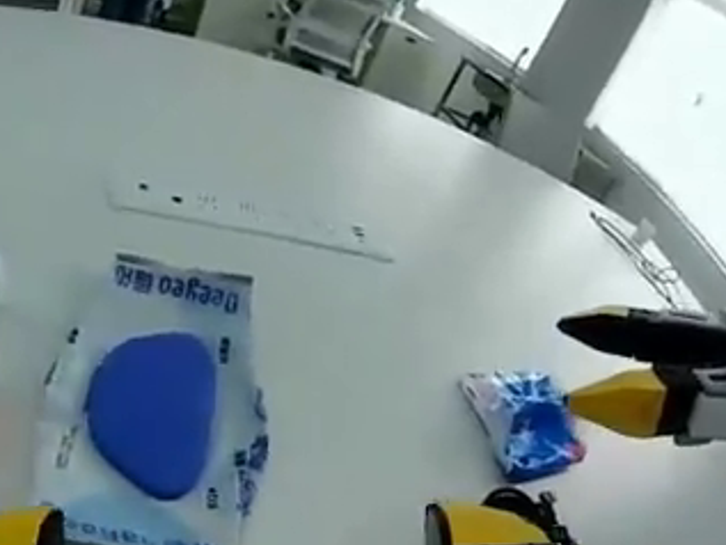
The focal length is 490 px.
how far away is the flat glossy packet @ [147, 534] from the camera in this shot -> The flat glossy packet @ [147, 534] sits about 191 mm away.
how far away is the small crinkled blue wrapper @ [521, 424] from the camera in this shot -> The small crinkled blue wrapper @ [521, 424] sits about 393 mm away.
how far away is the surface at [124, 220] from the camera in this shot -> The surface at [124, 220] sits about 360 mm away.
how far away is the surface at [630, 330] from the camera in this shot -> The surface at [630, 330] sits about 262 mm away.
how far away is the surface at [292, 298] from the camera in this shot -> The surface at [292, 298] sits about 391 mm away.
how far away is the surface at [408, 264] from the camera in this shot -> The surface at [408, 264] sits about 531 mm away.
